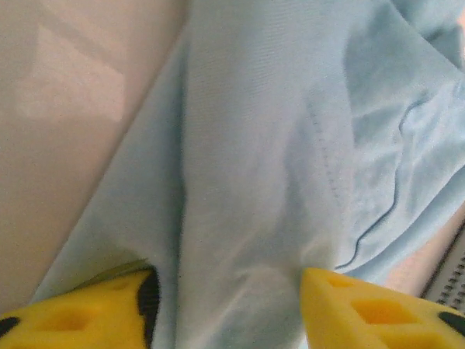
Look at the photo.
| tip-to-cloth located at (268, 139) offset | right 1.1 centimeters, up 4.3 centimeters, forward 1.0 centimeters |
